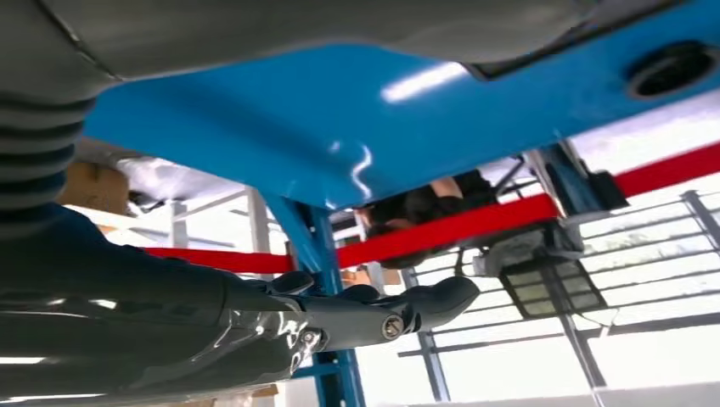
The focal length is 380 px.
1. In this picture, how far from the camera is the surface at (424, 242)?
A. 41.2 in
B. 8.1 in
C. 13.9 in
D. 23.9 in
D
